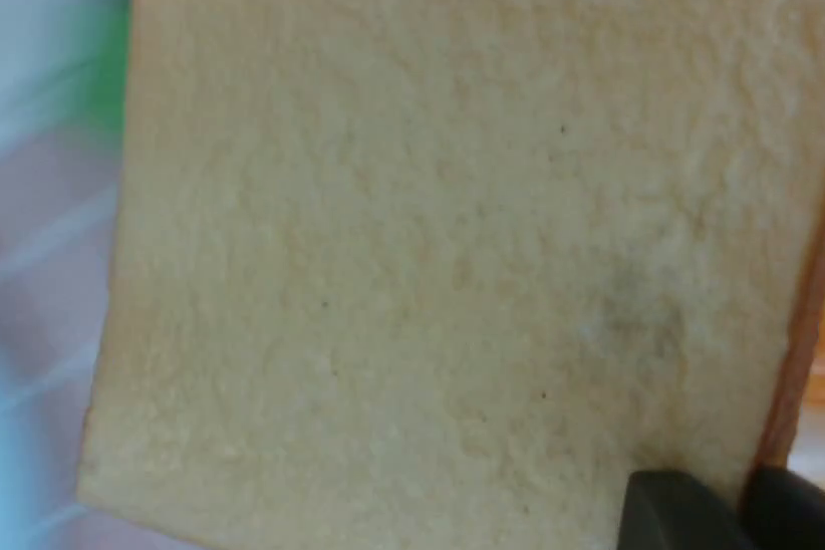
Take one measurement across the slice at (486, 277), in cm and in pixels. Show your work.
Real size ~ 9.3 cm
Edge pixels: (116, 237), (818, 313)
Apparent size = sqrt((818 - 116)**2 + (313 - 237)**2) = 706 px
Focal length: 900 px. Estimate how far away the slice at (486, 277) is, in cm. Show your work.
Distance = focal length * real size / apparent size = 900 * 9.3 / 706 = 11.9 cm
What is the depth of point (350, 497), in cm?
12.6
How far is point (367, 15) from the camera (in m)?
0.12
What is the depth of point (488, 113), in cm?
11.6
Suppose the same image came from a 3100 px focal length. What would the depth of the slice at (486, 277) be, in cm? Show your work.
Distance = focal length * real size / apparent size = 3100 * 9.3 / 706 = 40.8 cm
